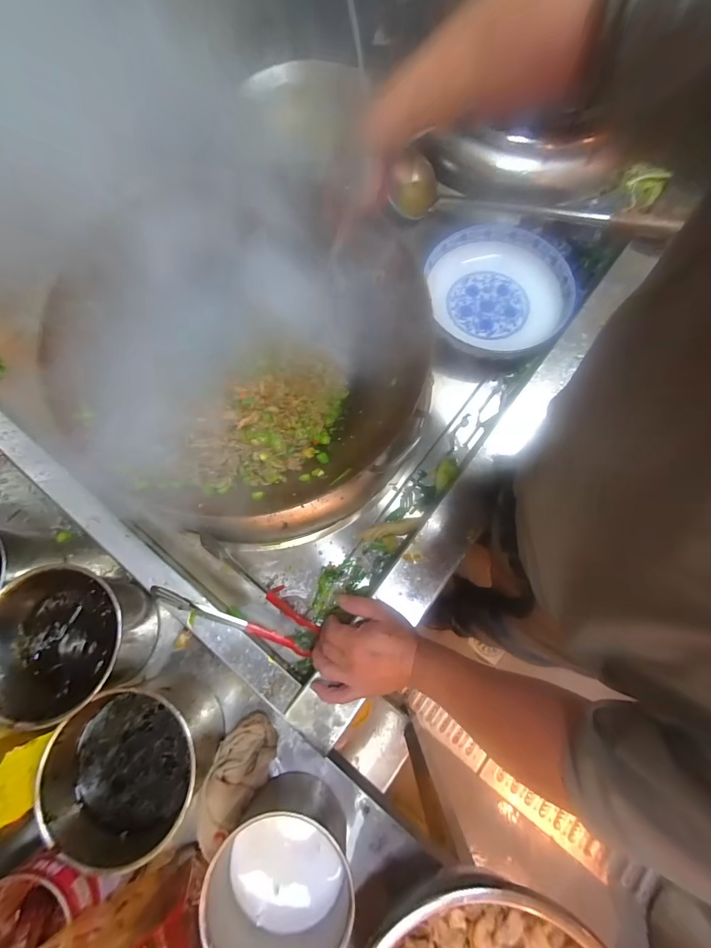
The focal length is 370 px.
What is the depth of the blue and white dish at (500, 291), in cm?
62.3
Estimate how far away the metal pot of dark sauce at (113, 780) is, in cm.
40.9
